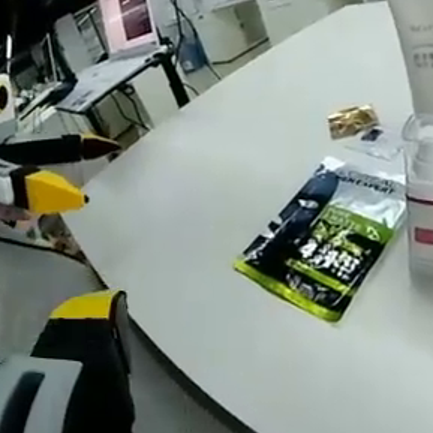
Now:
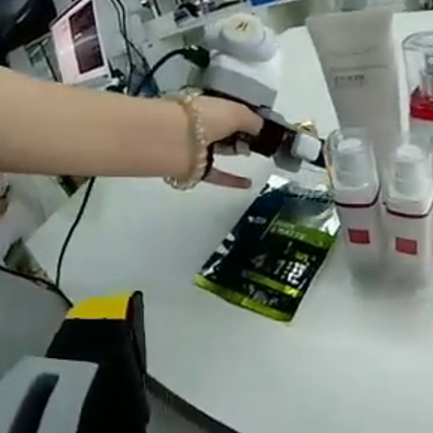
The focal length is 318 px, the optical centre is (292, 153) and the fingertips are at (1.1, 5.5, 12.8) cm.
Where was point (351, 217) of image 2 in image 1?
[421, 215]
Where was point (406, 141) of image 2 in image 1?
out of view
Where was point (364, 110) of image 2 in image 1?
out of view
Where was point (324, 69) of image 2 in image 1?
[402, 44]
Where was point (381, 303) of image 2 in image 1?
out of view
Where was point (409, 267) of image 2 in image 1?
out of view
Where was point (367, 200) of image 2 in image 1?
out of view
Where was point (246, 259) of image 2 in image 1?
[293, 247]
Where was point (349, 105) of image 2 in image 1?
[429, 88]
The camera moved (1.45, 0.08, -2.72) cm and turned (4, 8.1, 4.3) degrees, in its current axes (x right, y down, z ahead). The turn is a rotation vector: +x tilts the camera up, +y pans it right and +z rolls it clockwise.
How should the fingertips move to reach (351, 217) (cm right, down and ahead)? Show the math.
In image 1: (421, 215)
Lens distortion: too large to triangulate
Depth by eye ~ 20.5 cm
Right of the camera = (x - centre x) * depth / focal length = (351 - 292) * 20.5 / 318 = 3.8 cm
Down from the camera = (y - centre y) * depth / focal length = (217 - 153) * 20.5 / 318 = 4.1 cm
From the fingertips = (right, down, depth) - fingertips = (3.8, 4.1, 20.5) - (1.1, 5.5, 12.8) = (2.7, -1.4, 7.7) cm
Between the fingers? no
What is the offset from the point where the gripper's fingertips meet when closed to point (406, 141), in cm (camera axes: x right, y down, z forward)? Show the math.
In image 1: out of view, so can't triangulate
Depth by eye ~ 17.0 cm
Right of the camera ~ 6.4 cm
Down from the camera ~ -0.7 cm
From the fingertips = (right, down, depth) - fingertips = (6.4, -0.7, 17.0) - (1.1, 5.5, 12.8) = (5.3, -6.2, 4.2) cm
Between the fingers? no
